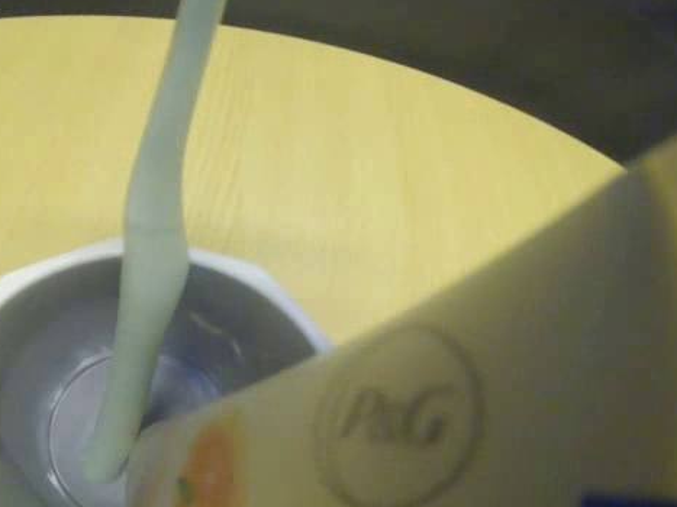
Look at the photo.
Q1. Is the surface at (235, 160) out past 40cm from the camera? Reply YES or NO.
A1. NO

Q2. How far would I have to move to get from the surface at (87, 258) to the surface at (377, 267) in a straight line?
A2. 20.2cm

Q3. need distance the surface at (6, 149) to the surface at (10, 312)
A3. 22.8cm

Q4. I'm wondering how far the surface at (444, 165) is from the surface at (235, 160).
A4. 15.2cm

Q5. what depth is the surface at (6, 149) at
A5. 22.4cm

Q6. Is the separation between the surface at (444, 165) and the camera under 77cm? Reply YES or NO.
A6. YES

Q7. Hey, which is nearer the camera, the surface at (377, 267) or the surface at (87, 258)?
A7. the surface at (87, 258)

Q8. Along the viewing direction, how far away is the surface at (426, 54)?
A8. 45.0cm

